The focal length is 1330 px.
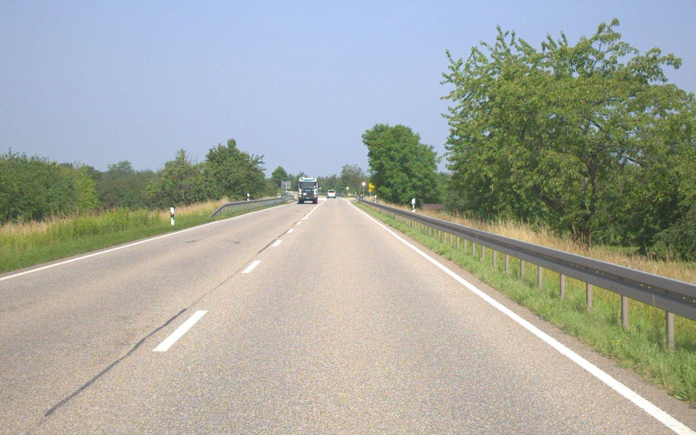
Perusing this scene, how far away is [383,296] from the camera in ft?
64.3

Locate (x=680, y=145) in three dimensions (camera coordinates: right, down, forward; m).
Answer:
(9.81, -2.10, 39.16)

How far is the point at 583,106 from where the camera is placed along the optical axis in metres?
38.9

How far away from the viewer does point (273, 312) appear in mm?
16774

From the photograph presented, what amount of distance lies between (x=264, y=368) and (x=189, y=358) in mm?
931

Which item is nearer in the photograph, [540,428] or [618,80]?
[540,428]

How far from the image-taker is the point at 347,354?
12651 mm

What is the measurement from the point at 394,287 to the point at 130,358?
32.2 ft

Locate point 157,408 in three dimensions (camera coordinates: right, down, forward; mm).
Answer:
(-1344, 1340, 9374)

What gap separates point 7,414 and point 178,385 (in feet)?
5.66

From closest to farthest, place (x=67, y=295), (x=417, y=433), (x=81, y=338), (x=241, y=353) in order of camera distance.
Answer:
(x=417, y=433) < (x=241, y=353) < (x=81, y=338) < (x=67, y=295)

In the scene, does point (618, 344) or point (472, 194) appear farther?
point (472, 194)

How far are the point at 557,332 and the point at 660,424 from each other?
19.5 feet

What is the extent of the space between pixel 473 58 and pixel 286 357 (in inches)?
1912

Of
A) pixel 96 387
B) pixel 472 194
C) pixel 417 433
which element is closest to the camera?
pixel 417 433

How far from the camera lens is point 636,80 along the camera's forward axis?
42.1 m

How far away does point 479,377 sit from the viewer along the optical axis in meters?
11.2

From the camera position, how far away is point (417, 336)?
14258 mm

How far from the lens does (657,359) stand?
1192cm

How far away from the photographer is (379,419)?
9.04 meters

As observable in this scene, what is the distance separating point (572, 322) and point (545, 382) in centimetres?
467

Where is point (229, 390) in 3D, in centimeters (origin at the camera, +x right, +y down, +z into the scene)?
(-91, 133, 1028)

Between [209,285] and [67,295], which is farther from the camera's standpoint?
[209,285]
